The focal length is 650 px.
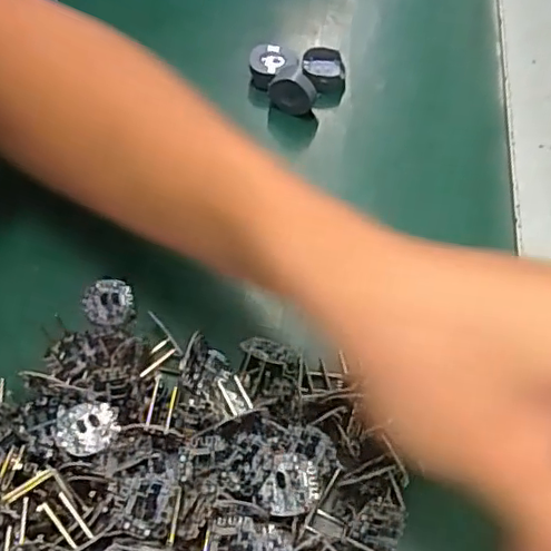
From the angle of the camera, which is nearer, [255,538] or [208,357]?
[255,538]

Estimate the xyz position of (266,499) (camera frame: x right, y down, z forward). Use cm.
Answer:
(-0.3, 8.5, 24.5)

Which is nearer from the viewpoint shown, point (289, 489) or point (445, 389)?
point (445, 389)

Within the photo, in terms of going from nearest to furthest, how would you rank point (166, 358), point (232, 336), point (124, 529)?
point (124, 529), point (166, 358), point (232, 336)

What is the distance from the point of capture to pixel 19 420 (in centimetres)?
28.8

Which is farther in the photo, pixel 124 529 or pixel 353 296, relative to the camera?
pixel 124 529

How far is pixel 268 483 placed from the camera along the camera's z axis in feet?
0.81

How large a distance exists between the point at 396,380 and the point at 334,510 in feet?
0.36

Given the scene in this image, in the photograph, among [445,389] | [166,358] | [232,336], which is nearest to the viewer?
[445,389]

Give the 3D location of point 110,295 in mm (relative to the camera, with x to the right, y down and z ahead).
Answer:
(-78, 10, 308)

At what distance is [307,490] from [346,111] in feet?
0.77

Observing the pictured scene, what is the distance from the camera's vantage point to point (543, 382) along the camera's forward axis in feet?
0.52

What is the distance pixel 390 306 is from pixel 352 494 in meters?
0.12

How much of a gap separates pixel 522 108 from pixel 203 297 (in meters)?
0.22

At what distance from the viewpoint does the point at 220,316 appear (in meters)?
0.34

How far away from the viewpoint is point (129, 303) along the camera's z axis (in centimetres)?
30.9

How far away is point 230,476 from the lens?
24.9cm

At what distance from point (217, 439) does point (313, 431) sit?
0.128 ft

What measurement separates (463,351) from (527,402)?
0.066ft

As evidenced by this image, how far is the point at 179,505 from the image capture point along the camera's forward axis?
0.796 feet

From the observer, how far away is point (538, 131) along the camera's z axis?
0.36 meters

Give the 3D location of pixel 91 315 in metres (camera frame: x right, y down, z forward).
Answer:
(-0.088, 0.019, 0.310)

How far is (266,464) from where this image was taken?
24.6cm
